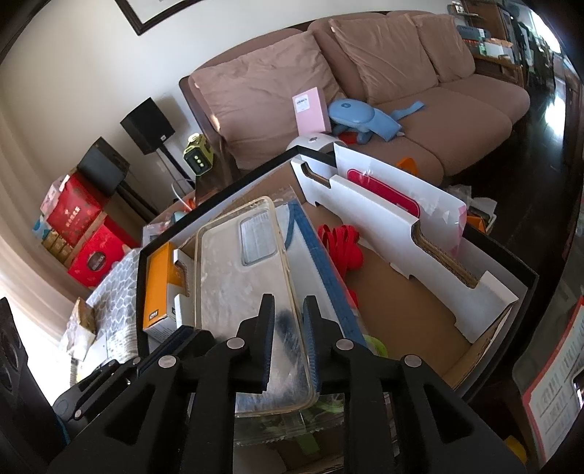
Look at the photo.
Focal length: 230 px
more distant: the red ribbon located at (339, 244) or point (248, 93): Point (248, 93).
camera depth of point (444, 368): 10.3 cm.
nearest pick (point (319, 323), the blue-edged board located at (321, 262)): Point (319, 323).
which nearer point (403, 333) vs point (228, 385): Point (228, 385).
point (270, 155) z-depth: 76.6 cm.
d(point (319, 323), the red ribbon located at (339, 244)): 9.2 cm.
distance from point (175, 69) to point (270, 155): 69.9 cm.
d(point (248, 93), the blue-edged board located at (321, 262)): 80.1 cm.
